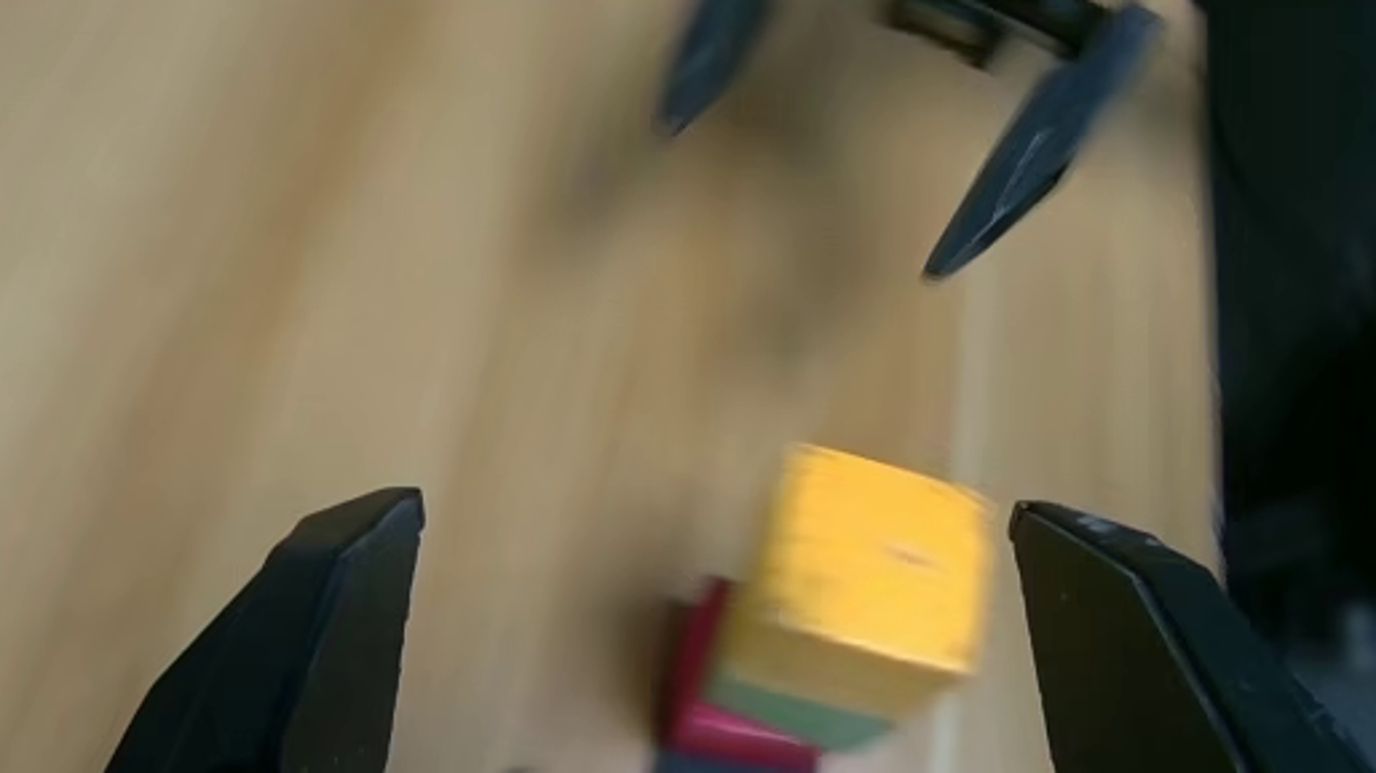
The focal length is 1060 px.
- the yellow block at pixel x=855, y=613 aperture needed (inches): 1.8
- the yellow block at pixel x=855, y=613 ↔ the red block at pixel x=700, y=731 distance (inches): 3.7
- the red block at pixel x=700, y=731 vs the yellow block at pixel x=855, y=613 nearer camera: yellow block
